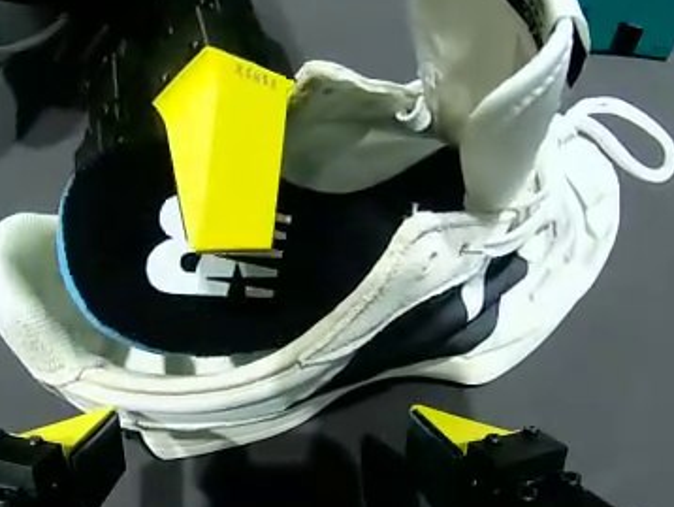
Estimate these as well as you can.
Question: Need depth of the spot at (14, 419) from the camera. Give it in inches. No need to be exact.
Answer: roughly 6 in

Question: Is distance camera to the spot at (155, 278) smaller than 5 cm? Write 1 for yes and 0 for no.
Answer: 0

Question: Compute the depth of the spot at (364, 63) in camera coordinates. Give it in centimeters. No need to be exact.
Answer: roughly 30 cm

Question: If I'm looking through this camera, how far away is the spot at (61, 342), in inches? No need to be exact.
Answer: roughly 3 in

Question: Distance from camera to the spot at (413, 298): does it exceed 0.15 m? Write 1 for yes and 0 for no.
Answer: 0

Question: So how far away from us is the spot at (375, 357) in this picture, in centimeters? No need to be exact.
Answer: roughly 12 cm

